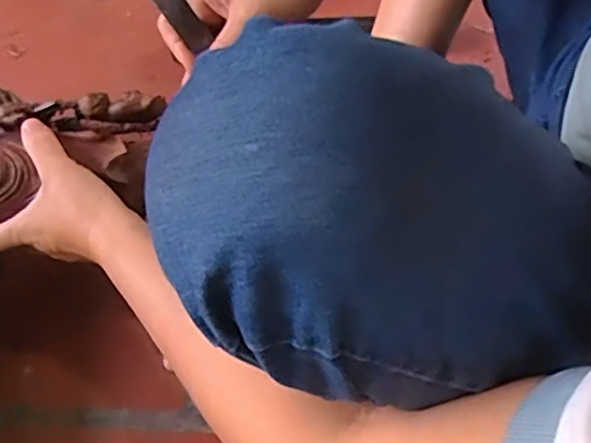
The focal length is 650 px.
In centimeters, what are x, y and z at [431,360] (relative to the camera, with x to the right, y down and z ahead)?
(4.2, 4.4, 21.2)

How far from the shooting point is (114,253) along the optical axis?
1.294ft

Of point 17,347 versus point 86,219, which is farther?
point 17,347

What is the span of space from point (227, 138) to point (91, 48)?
2.091ft

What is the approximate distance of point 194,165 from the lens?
17.7 cm

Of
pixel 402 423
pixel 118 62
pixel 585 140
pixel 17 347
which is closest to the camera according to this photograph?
pixel 402 423

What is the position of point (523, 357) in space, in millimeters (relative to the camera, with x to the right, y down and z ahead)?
(74, 45, 226)

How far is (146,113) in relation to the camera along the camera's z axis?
481mm

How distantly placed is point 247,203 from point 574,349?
125mm

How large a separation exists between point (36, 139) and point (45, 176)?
3.6 centimetres

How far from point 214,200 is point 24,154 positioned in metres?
0.33

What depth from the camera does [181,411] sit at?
22.10 inches

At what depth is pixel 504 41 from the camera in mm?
560

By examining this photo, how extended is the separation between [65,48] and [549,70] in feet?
1.72

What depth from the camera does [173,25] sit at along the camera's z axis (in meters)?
0.44

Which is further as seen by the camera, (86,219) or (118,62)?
(118,62)

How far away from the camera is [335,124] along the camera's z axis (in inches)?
6.65

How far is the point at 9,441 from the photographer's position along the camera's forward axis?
53.9 centimetres

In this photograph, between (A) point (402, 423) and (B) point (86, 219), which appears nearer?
(A) point (402, 423)

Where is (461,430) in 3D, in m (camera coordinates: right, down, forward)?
(0.055, 0.071, 0.229)

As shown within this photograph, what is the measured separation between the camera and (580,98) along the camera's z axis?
39.8 cm

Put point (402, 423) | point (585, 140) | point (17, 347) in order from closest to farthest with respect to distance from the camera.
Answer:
point (402, 423) < point (585, 140) < point (17, 347)

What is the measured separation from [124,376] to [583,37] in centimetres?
45.2
